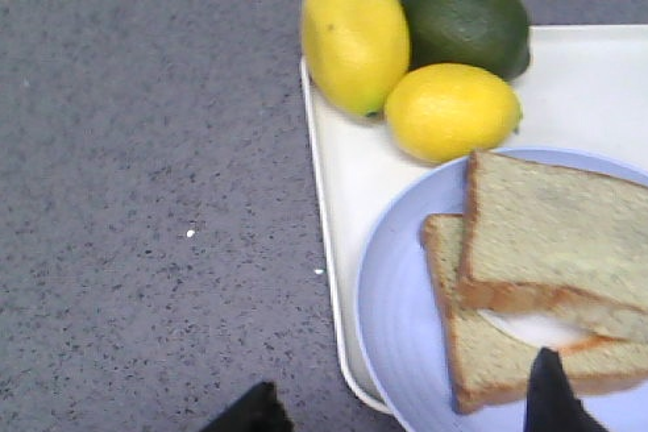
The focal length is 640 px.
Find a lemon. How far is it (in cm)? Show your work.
Position in the image: (448, 111)
Endpoints: (389, 126), (512, 92)
Size in pixels = √((512 - 389)² + (126 - 92)²) = 128 px
True size ≈ 7.5 cm
Depth = focal length × true size / size in pixels = 640 × 7.5 / 128 = 37.5 cm
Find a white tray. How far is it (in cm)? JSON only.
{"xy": [647, 98], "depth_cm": 46.5}
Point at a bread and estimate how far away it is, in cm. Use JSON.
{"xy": [626, 260], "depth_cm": 31.2}
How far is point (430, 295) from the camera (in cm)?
35.8
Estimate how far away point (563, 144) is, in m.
0.435
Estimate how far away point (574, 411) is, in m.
0.105
